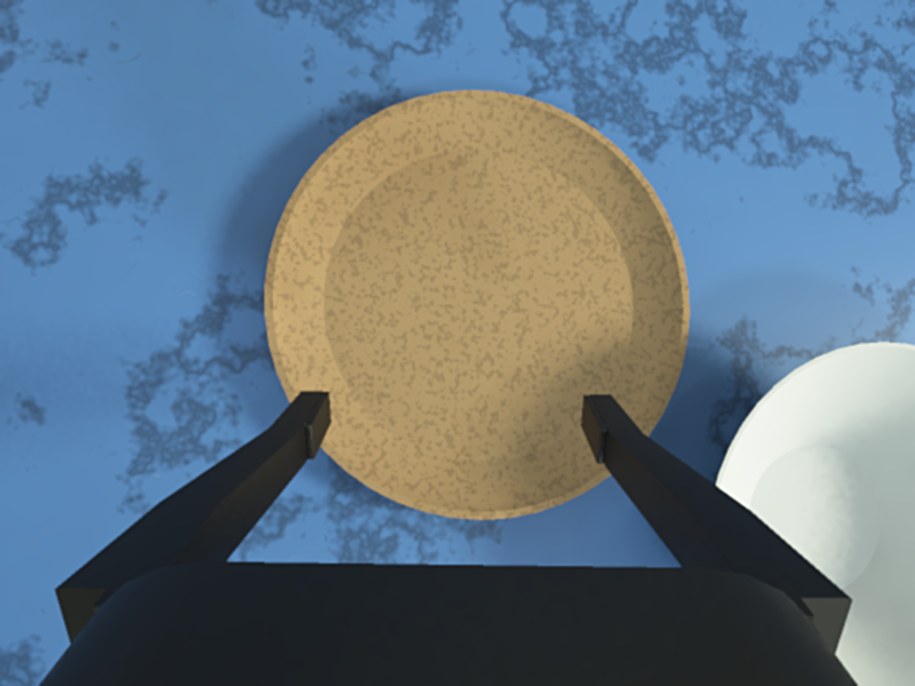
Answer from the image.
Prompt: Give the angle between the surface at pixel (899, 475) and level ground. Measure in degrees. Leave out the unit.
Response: 41

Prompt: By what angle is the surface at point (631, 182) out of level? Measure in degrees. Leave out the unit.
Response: 32

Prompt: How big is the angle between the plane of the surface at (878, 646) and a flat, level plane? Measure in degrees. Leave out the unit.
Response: 41

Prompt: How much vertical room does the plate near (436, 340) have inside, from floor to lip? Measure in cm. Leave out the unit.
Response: 0.8

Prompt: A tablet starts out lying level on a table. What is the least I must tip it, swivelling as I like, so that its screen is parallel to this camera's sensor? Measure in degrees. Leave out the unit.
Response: 9

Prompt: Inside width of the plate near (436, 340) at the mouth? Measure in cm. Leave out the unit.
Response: 14.7

